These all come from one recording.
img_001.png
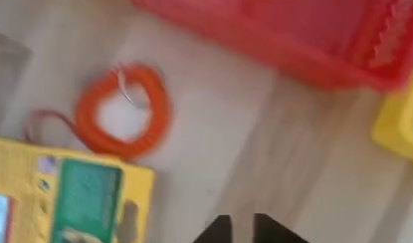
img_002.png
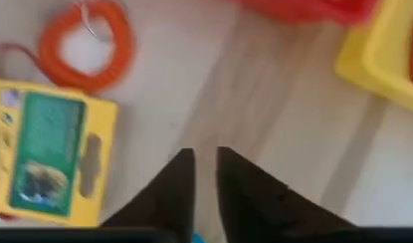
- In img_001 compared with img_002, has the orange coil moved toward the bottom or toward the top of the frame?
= toward the bottom
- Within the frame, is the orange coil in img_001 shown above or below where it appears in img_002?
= below
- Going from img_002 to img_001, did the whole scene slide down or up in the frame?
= down
